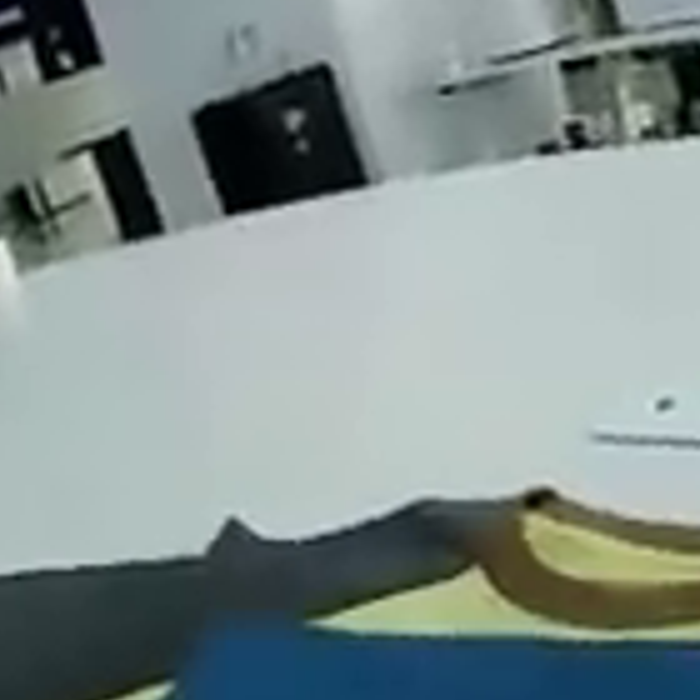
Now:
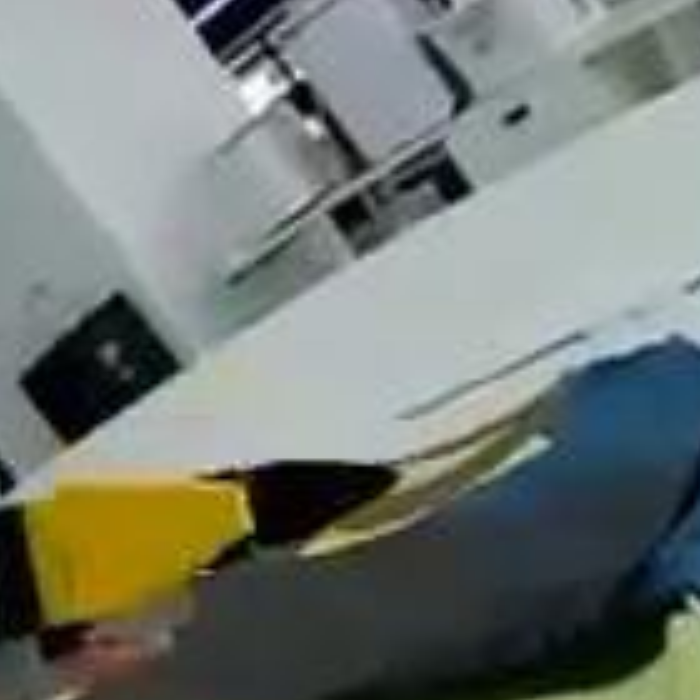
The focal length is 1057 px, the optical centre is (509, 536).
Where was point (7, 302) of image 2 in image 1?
[207, 33]
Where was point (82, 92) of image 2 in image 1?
out of view
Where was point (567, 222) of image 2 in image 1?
out of view
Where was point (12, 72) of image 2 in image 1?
out of view
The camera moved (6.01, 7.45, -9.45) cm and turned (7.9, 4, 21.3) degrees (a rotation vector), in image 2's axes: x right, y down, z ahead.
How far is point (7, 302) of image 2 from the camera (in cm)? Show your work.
In image 1: (207, 33)
Lens distortion: too large to triangulate
Depth by eye ≈ 283.4 cm
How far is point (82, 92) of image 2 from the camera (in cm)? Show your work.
In image 1: out of view, so can't triangulate
Depth by eye ≈ 268.1 cm
